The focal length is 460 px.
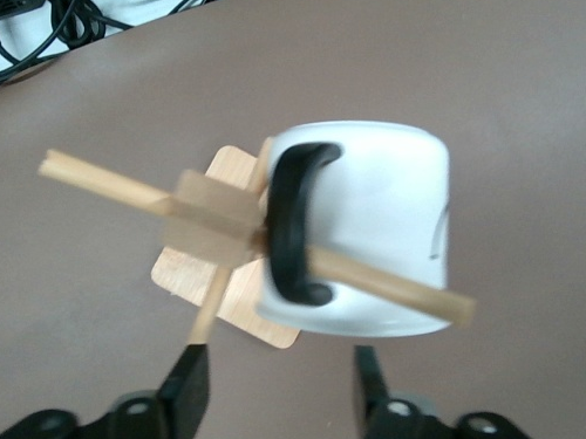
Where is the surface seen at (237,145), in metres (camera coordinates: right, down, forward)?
(-0.059, -0.079, 0.487)

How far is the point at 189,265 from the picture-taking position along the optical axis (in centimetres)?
46.7

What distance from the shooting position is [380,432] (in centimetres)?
10.7

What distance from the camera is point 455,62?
50.2 centimetres

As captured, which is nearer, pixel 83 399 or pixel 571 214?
pixel 83 399

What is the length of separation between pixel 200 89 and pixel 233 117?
4.7cm

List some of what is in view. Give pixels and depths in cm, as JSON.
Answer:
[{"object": "rack peg", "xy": [381, 280], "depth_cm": 15.5}]

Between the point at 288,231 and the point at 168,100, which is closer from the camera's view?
the point at 288,231

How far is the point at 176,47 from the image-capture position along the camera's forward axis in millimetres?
493

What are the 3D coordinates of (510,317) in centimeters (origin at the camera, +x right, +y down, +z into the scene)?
(23.5, 10.6, 48.2)

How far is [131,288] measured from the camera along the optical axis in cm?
47.2

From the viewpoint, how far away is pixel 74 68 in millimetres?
488

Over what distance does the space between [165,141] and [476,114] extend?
1.122 ft

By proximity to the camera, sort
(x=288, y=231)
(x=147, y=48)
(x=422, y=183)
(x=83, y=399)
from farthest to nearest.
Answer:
(x=147, y=48) > (x=83, y=399) > (x=422, y=183) > (x=288, y=231)

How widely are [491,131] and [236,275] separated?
322 mm

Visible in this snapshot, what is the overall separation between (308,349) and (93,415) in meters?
0.225

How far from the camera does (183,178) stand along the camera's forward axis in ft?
0.472

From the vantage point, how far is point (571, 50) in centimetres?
50.8
